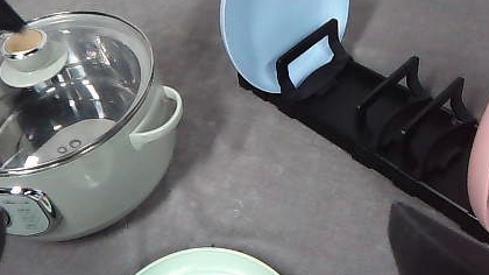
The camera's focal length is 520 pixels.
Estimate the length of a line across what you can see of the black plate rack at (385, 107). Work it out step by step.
Real size ~ 13.1 cm
Opposite edges: (395, 184), (463, 78)
Size in the image = sqrt((463 - 395)**2 + (184 - 78)**2) = 126 px
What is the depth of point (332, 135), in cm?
60.9
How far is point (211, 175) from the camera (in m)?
0.609
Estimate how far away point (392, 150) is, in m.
0.570
